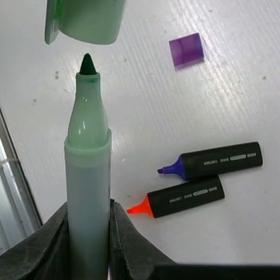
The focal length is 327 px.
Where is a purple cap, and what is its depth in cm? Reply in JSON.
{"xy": [186, 50], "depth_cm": 32.4}
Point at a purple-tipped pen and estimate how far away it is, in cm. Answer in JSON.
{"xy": [213, 160], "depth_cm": 31.4}
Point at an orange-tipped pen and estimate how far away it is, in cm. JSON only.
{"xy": [184, 197], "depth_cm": 32.3}
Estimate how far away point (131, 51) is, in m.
0.35
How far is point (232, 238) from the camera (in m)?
0.32
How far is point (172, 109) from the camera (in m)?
0.34
